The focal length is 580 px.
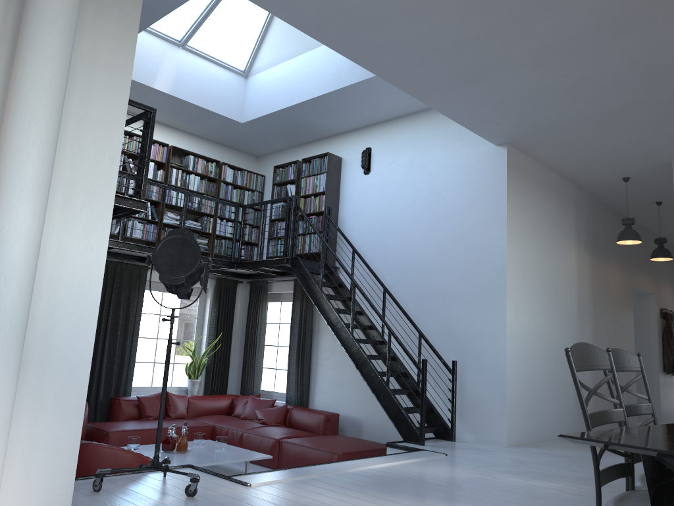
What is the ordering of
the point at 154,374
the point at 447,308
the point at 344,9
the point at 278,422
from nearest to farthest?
the point at 344,9, the point at 447,308, the point at 278,422, the point at 154,374

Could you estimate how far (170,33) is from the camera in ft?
25.1

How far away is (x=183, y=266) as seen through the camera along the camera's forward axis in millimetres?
3640

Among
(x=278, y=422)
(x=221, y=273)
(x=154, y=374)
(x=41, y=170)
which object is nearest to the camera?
(x=41, y=170)

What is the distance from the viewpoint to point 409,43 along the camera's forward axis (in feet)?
15.4

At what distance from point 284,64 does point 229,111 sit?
3.41ft

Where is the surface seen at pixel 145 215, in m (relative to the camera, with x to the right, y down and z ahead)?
(-2.65, -0.20, 8.06)

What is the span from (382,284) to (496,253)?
57.3 inches

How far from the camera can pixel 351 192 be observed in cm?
828

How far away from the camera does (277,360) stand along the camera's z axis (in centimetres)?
888

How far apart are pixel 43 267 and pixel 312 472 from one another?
236 cm

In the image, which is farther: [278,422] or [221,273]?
[221,273]

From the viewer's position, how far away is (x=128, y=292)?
26.1 feet

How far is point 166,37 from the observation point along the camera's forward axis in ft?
25.0

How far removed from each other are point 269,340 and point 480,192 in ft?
13.7

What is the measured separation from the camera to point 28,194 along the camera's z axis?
259 cm

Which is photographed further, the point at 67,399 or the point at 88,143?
the point at 88,143

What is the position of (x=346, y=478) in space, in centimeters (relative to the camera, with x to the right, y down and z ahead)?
(7, 173, 406)

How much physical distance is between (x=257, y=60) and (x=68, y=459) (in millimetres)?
6488

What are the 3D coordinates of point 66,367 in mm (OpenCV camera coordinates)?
(-1356, 691, 2927)

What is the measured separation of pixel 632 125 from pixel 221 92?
17.3 ft

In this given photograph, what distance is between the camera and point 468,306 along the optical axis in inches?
262

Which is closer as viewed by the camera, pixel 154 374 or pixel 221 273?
pixel 154 374
